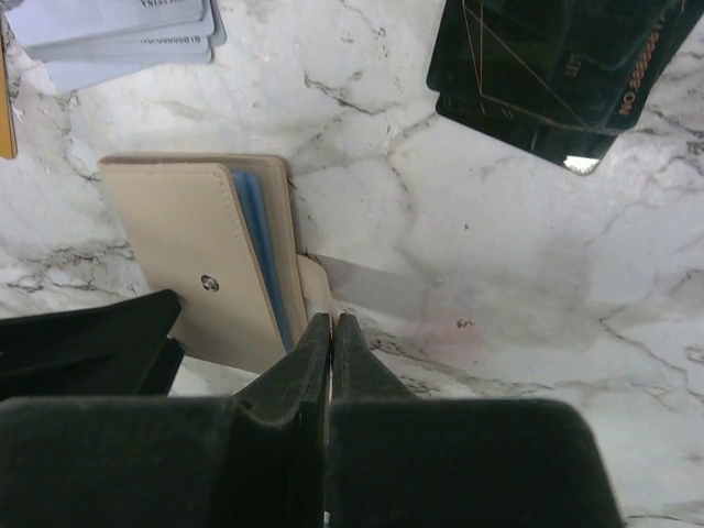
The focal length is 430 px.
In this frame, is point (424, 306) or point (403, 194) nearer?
point (403, 194)

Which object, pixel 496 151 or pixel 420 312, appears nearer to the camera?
pixel 496 151

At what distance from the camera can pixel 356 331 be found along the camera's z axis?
12.2 cm

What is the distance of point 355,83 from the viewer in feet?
0.468

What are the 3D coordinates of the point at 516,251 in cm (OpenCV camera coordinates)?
(5.9, -0.5, 15.6)

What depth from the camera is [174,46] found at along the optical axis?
0.152 metres

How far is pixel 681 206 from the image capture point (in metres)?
0.133

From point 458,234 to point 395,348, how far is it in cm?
6.4

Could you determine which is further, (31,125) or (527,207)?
(31,125)

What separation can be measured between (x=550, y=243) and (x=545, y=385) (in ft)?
0.224

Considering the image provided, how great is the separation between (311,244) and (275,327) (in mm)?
39

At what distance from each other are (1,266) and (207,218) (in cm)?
18.4

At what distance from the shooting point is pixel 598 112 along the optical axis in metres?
0.123

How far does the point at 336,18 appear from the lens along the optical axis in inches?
5.29

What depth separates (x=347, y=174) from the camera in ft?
0.526

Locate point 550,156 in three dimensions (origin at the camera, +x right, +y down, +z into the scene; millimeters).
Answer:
(62, -35, 135)

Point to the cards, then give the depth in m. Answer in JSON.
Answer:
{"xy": [122, 26], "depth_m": 0.150}

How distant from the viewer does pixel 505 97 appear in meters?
0.128
